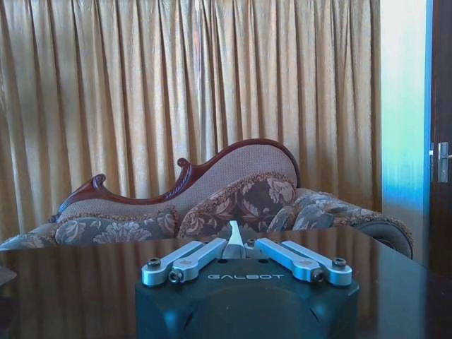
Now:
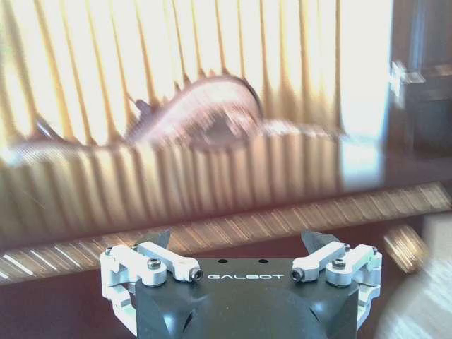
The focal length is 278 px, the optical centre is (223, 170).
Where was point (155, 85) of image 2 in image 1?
[195, 142]
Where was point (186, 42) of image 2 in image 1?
[226, 104]
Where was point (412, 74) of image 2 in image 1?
out of view
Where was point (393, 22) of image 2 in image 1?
[431, 99]
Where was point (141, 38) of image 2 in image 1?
[186, 100]
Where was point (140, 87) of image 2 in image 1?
[181, 143]
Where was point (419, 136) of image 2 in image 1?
out of view
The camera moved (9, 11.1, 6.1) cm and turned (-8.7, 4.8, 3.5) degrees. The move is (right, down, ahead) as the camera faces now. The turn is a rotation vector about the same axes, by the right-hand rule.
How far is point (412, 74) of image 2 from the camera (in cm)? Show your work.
Match in image 1: out of view, so can't triangulate
Estimated depth ≈ 161.4 cm
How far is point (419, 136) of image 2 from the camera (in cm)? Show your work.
Match in image 1: out of view, so can't triangulate
Estimated depth ≈ 170.9 cm
